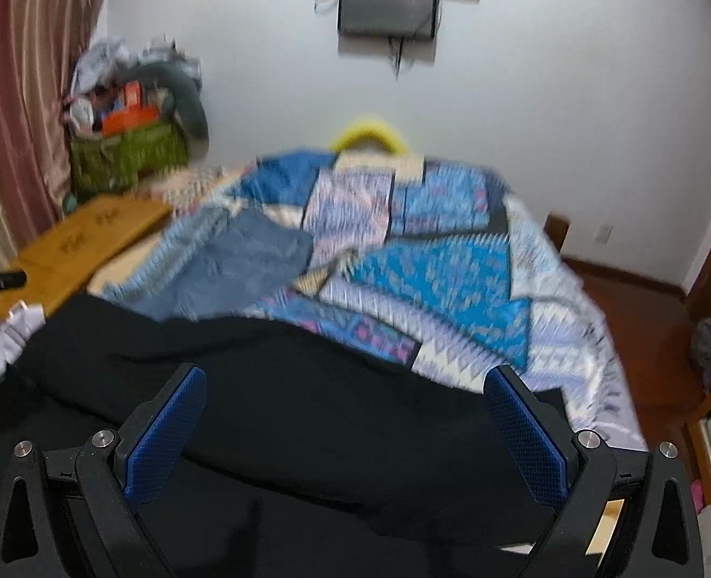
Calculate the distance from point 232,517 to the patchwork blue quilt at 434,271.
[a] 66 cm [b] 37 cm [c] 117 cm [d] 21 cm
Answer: b
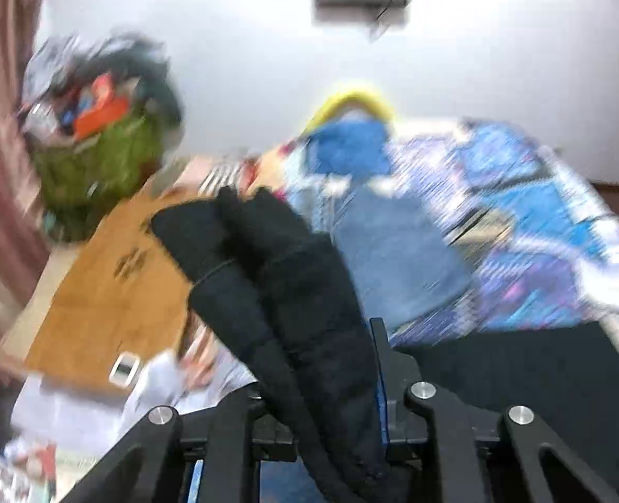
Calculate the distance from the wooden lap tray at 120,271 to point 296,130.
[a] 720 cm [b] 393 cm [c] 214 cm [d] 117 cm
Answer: d
